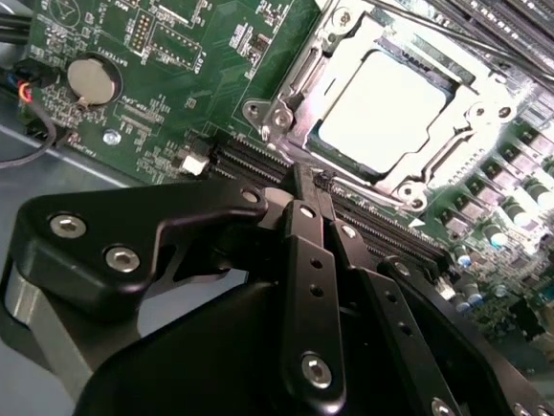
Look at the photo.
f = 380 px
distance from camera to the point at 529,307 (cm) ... 21.8
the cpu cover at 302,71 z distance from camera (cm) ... 15.2
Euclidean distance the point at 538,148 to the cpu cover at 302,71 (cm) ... 10.8
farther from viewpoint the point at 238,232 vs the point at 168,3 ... point at 168,3
